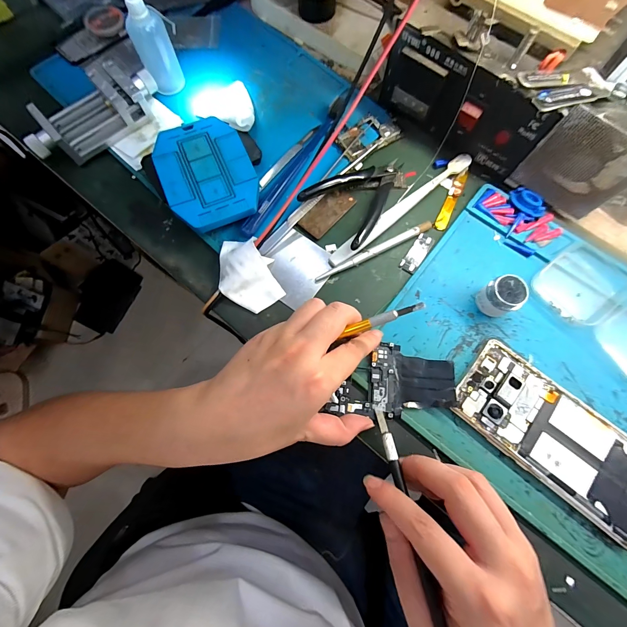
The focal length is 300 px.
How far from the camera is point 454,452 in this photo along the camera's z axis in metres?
0.245

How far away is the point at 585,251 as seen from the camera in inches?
11.41

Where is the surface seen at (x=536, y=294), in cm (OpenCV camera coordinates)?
(20.8, -1.8, 28.1)

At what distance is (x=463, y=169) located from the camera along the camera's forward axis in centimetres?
31.3

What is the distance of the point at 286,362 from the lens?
205 millimetres

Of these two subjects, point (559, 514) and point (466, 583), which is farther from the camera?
point (559, 514)

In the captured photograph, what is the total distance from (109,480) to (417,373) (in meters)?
0.999

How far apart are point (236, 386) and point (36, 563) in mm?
163

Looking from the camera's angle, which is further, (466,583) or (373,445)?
(373,445)

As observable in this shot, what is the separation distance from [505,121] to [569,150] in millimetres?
59

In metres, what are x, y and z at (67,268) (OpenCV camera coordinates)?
(-0.778, -0.143, 0.954)

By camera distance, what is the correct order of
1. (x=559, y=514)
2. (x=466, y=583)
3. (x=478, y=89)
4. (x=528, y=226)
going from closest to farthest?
1. (x=466, y=583)
2. (x=559, y=514)
3. (x=478, y=89)
4. (x=528, y=226)

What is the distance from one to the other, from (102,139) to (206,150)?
0.390 feet

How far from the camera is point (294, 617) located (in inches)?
10.93

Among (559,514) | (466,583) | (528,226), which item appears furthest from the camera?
(528,226)

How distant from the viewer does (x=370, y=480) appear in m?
0.222

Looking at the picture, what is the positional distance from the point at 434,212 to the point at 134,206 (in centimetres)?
30.7

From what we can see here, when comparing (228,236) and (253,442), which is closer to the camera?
(253,442)

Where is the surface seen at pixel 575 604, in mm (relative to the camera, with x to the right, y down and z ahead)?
(190, 211, 219)

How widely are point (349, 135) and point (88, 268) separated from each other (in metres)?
1.066

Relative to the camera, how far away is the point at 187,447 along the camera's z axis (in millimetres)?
200

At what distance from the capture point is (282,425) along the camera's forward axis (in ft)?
0.643

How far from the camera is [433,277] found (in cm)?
28.8
